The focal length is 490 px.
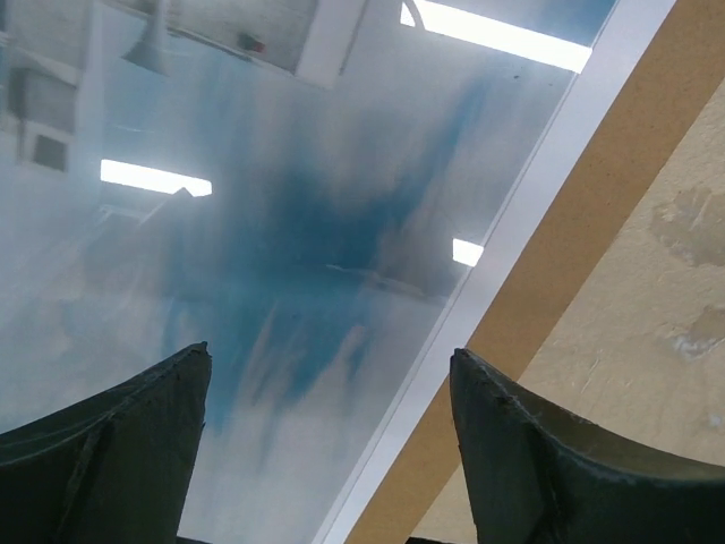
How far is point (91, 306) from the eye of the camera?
0.546ft

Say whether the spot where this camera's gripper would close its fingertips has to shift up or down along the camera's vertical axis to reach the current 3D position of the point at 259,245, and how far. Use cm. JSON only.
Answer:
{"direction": "up", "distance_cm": 3.4}

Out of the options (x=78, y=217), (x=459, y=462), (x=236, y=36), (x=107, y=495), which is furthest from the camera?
(x=459, y=462)

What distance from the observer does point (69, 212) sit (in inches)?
5.91

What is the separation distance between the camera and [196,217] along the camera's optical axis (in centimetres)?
15.3

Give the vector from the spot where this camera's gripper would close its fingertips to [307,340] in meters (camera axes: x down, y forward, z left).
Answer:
(-0.001, 0.029, 0.010)

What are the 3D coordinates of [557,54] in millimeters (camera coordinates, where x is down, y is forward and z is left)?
(-60, 135, -54)

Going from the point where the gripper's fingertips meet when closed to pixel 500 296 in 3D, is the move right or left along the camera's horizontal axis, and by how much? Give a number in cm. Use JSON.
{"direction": "right", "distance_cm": 5.8}

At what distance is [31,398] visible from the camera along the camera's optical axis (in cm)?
18.4

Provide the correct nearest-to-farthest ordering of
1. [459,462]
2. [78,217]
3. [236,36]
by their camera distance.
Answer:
[236,36] → [78,217] → [459,462]

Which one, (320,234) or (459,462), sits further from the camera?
(459,462)

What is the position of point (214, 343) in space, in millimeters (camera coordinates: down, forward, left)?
(26, 176, 54)

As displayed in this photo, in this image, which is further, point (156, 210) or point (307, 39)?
point (156, 210)

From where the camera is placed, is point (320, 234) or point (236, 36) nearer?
point (236, 36)

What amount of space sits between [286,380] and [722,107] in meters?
0.17

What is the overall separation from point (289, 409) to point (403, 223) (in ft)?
0.29

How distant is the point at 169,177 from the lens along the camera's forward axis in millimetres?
146

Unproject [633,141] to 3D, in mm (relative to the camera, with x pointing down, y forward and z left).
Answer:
(-39, 147, -82)

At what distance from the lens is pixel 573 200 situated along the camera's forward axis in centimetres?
15.5

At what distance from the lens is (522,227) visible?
15.9 centimetres

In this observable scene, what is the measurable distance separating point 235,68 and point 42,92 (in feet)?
0.18

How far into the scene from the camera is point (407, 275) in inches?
6.53

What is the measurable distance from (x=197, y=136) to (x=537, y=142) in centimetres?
10.1

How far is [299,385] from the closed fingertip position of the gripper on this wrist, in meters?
0.04

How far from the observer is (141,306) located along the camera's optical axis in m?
0.17

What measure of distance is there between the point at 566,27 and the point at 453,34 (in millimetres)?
31
